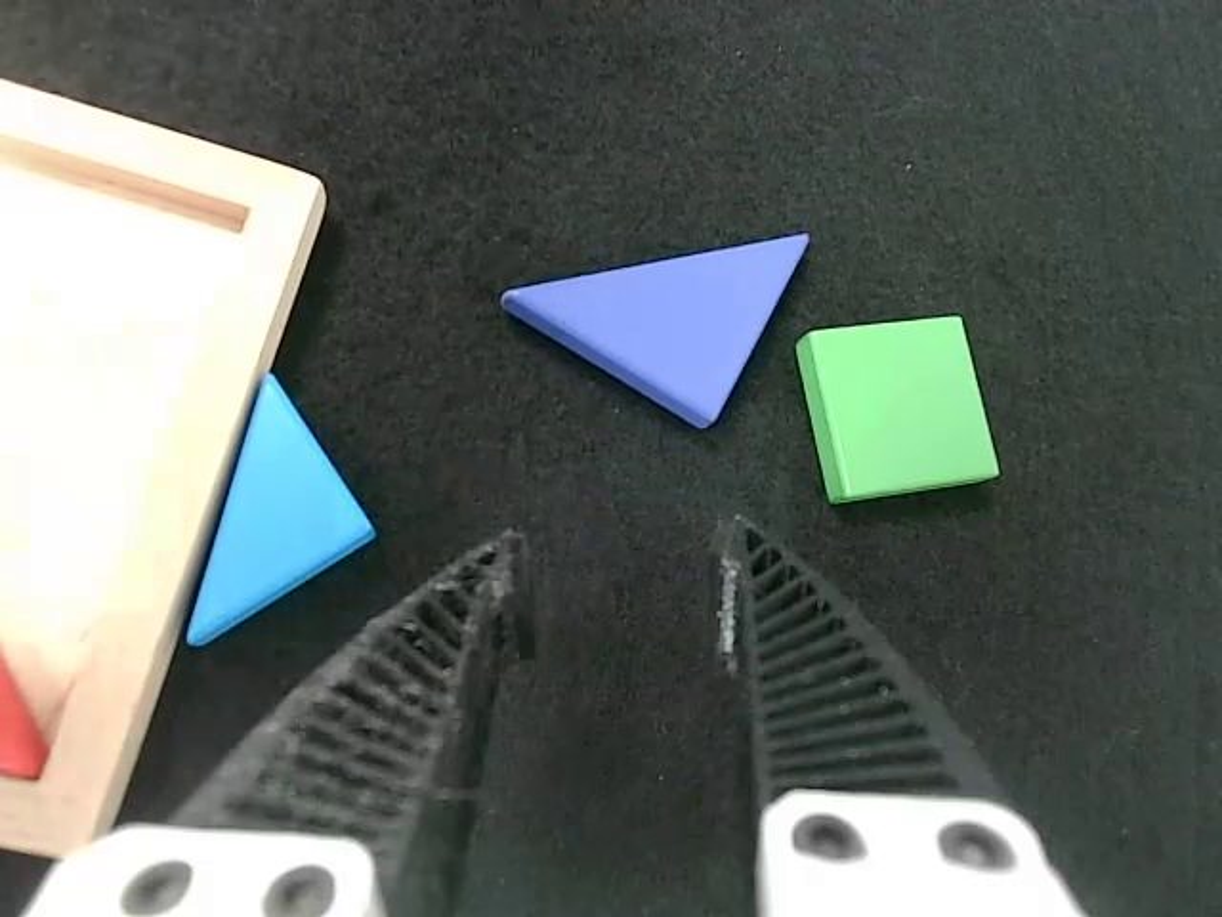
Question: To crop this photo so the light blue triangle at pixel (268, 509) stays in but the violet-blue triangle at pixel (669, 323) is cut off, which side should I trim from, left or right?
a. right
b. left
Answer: a. right

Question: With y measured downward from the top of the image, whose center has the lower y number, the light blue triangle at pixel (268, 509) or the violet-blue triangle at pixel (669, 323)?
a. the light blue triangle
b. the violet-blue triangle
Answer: b. the violet-blue triangle

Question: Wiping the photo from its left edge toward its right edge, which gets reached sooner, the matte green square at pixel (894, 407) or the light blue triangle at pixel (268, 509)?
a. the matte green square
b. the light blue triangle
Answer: b. the light blue triangle

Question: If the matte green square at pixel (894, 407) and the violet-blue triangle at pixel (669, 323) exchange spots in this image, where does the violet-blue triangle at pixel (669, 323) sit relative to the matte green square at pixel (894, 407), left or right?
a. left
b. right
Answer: b. right

